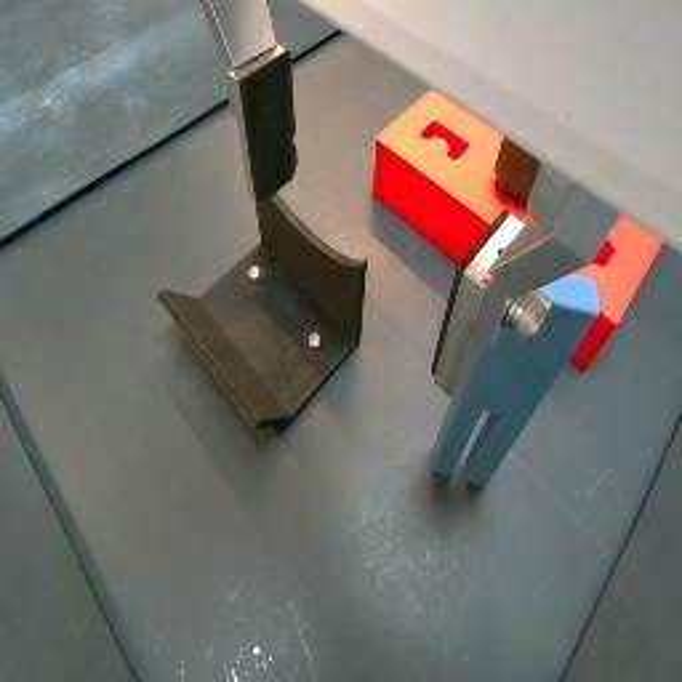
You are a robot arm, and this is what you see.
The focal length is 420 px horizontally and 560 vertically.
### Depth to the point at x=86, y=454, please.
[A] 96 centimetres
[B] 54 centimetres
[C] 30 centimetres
C

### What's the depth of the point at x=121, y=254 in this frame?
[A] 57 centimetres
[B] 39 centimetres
B

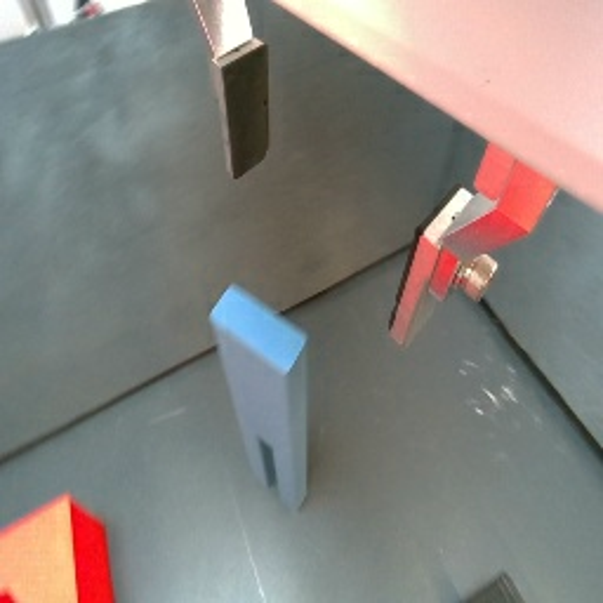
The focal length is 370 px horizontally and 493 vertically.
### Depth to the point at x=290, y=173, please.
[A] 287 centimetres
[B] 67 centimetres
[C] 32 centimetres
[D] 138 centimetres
C

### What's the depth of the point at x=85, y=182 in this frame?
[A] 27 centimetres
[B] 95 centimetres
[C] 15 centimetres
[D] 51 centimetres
A

